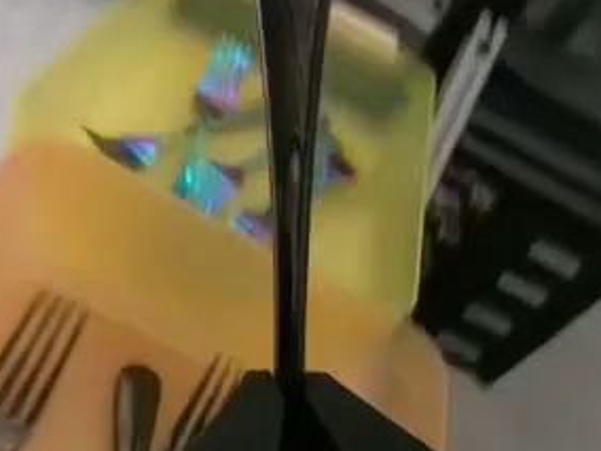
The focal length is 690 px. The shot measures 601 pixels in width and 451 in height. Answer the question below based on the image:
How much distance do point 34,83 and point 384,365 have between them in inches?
7.76

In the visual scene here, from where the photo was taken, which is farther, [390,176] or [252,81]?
[252,81]

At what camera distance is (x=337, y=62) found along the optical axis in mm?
483

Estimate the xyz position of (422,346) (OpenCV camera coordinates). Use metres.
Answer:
(0.047, 0.048, 0.275)

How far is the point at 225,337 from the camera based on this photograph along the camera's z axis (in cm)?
30.1

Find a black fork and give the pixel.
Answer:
(284, 170)

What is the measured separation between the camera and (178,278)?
0.956ft

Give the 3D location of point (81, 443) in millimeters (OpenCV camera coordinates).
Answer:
(-81, 81, 243)

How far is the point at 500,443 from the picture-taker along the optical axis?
1.485m

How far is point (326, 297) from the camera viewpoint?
279 millimetres

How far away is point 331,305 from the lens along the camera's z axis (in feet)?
0.922

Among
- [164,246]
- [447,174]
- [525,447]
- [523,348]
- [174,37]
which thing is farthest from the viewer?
[525,447]

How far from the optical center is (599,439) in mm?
1650

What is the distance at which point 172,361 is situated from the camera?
0.947ft

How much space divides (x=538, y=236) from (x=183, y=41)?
1.029 ft

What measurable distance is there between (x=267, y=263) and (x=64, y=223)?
9.4 cm

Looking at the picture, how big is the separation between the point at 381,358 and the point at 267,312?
0.051 m

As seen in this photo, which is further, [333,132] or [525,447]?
[525,447]
